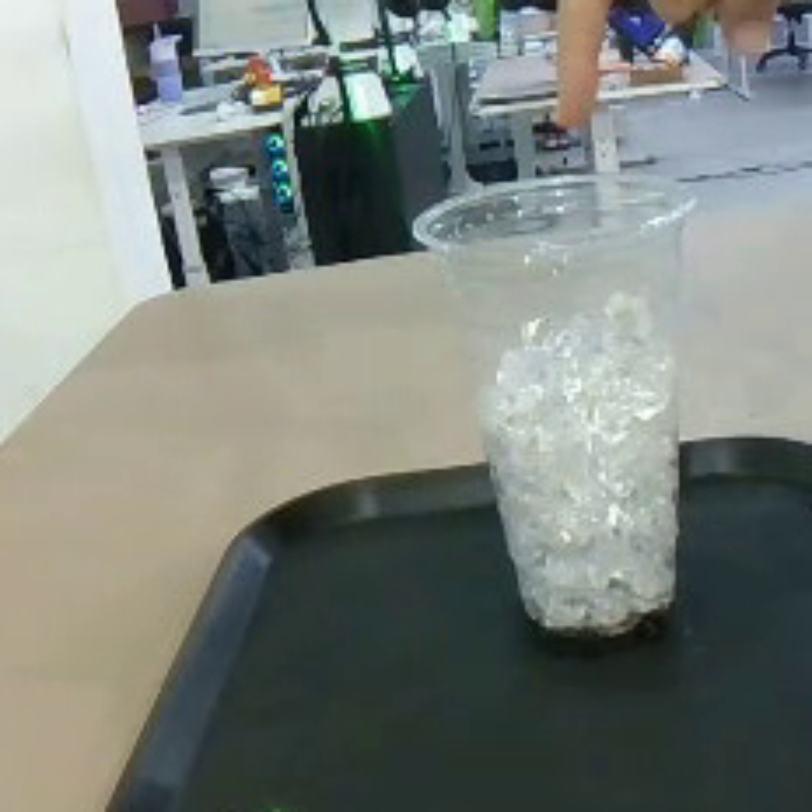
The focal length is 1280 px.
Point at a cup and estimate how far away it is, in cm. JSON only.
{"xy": [558, 264], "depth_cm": 37.5}
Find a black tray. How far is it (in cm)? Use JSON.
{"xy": [750, 789], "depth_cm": 33.7}
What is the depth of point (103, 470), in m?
0.65
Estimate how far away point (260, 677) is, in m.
0.43
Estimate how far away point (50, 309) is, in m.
1.92
